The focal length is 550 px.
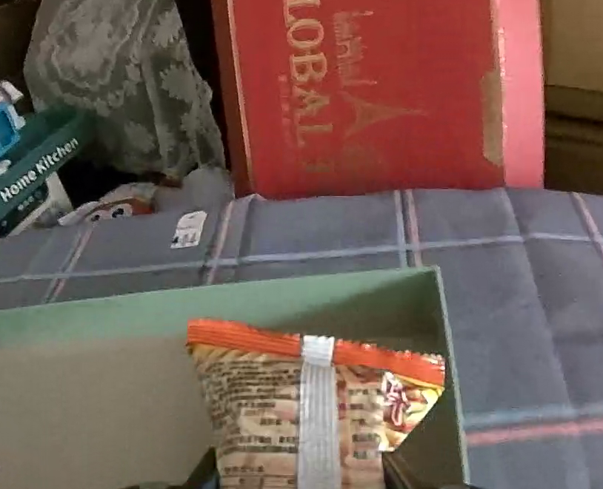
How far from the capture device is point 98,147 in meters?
1.082

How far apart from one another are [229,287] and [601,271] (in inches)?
10.42

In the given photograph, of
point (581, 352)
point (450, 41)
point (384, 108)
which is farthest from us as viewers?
point (384, 108)

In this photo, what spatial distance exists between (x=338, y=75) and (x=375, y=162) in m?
0.098

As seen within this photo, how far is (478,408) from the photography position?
11.49 inches

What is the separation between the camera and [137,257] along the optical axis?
1.562 feet

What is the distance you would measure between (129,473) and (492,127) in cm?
44.4

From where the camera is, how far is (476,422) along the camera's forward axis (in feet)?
0.936

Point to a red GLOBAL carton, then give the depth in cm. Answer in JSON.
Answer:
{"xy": [372, 34], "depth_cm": 52.1}

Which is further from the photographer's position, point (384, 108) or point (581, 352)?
point (384, 108)

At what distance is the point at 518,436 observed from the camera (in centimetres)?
27.1

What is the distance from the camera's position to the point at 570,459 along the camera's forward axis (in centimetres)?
25.2

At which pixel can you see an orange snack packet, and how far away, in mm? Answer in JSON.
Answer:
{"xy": [333, 433], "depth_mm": 128}

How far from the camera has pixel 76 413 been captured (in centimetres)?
33.5

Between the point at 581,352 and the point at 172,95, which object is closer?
the point at 581,352

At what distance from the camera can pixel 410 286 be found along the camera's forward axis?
1.051 feet

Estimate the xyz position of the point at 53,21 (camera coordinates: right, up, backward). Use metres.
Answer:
(-0.529, 0.502, -1.043)

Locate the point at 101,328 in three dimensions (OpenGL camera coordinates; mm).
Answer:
(-138, -55, -358)

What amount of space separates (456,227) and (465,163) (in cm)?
13.6
